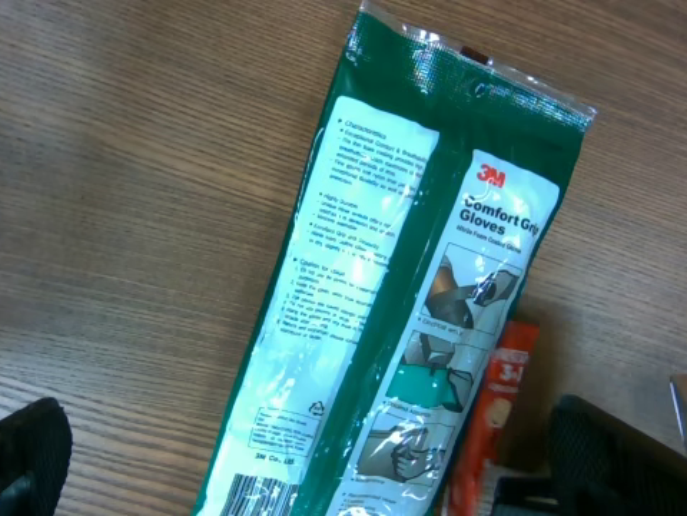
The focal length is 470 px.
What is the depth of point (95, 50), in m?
0.211
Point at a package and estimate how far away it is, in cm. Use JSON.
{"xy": [442, 158], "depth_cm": 22.4}
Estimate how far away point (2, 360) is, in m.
0.230
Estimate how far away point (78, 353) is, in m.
0.234
